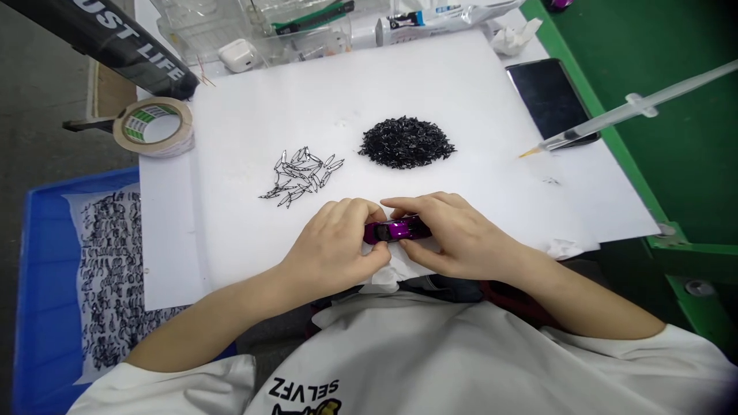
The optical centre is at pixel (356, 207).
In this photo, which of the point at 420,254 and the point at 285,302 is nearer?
the point at 285,302

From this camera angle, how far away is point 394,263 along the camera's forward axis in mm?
190

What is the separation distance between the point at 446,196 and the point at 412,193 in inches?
1.66

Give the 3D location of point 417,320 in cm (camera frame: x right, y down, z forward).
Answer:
(8.1, 19.9, 24.2)

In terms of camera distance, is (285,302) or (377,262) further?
(377,262)

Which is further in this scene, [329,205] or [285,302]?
[329,205]

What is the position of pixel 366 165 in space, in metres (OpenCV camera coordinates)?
(0.012, -0.068, 0.215)

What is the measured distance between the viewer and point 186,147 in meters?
0.251

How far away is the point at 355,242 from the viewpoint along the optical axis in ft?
0.472

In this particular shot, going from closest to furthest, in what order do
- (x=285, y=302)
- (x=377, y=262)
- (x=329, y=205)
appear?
(x=285, y=302), (x=377, y=262), (x=329, y=205)

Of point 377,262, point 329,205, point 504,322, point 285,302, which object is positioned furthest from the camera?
point 504,322

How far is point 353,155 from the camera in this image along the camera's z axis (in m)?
0.220

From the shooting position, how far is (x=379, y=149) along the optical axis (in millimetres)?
211

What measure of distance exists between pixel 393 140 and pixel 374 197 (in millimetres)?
88

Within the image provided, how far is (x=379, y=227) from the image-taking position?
19.0cm

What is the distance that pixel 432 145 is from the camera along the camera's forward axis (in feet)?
0.674

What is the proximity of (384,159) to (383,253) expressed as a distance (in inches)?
5.42

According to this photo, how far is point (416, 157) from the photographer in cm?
20.7

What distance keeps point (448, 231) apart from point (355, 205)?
0.258ft

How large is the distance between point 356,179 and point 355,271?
13.1cm

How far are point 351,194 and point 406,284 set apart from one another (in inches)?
9.17

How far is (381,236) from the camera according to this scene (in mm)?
188

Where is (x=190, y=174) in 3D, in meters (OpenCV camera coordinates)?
(-0.234, -0.063, 0.257)
